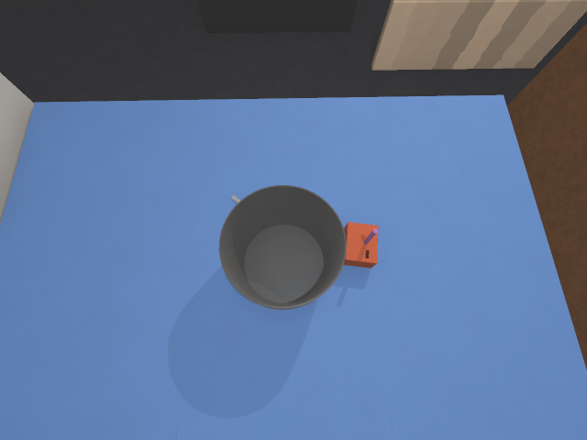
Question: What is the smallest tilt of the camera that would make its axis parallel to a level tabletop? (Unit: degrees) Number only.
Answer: 71

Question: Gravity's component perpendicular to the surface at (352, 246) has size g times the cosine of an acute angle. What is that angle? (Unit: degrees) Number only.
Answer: 0

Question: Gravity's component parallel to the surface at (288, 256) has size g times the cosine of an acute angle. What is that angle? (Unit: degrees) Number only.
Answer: 90

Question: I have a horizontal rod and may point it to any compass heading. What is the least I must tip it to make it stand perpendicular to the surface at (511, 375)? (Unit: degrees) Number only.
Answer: 90

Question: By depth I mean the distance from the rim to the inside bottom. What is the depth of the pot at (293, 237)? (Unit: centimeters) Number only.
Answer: 12.5

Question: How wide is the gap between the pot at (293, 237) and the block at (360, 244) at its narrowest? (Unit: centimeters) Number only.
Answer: 2.1

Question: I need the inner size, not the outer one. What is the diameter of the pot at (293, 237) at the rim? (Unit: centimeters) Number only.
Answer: 16.5

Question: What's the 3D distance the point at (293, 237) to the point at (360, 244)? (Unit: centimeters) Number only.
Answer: 11.5

